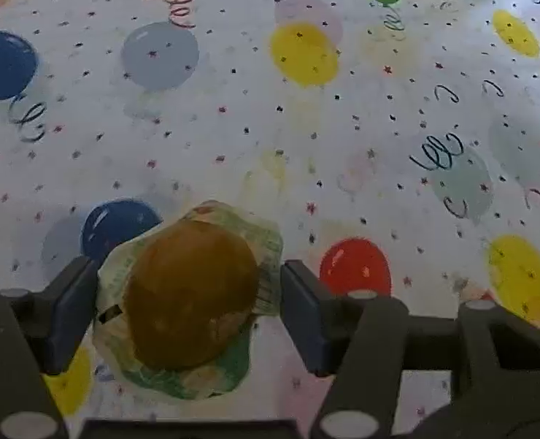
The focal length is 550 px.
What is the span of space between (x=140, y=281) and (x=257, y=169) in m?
0.134

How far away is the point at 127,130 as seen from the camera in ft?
0.872

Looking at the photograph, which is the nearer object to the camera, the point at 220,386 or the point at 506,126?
the point at 220,386

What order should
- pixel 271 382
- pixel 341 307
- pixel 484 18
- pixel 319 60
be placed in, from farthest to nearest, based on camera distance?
pixel 484 18 → pixel 319 60 → pixel 271 382 → pixel 341 307

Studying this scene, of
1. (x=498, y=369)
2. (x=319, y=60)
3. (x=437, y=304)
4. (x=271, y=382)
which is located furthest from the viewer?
(x=319, y=60)

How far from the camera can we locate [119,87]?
0.911 feet

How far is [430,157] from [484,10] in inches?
6.18

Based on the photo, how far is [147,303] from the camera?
0.145 m

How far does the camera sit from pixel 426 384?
23.5 centimetres

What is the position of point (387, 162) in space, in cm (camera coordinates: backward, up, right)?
(-28.7, 2.9, 6.3)

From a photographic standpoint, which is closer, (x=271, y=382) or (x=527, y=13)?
(x=271, y=382)

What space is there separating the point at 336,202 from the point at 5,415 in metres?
0.222

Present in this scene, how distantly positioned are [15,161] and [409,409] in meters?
0.219

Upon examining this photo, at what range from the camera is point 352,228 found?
265mm

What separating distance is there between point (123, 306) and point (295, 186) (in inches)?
5.50

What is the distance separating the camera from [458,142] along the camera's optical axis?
1.000 feet

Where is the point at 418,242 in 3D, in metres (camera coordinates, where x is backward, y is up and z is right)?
(-0.269, -0.013, 0.075)

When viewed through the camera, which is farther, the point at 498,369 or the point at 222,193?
the point at 222,193

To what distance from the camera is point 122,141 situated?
0.860ft

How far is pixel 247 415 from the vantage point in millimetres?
216

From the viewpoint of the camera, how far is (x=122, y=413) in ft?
0.675

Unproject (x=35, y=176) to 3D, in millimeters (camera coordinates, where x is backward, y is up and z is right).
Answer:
(-244, 19, -112)

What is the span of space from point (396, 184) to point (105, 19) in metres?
0.193
